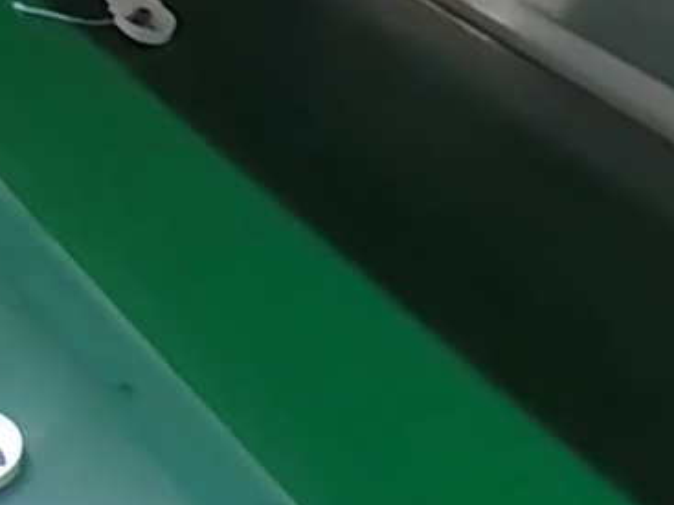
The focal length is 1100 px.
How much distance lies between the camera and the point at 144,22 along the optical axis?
849 mm

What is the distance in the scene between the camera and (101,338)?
59.8cm

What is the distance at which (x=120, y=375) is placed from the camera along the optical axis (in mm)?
572

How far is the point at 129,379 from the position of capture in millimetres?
571

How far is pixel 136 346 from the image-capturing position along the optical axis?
0.59 metres
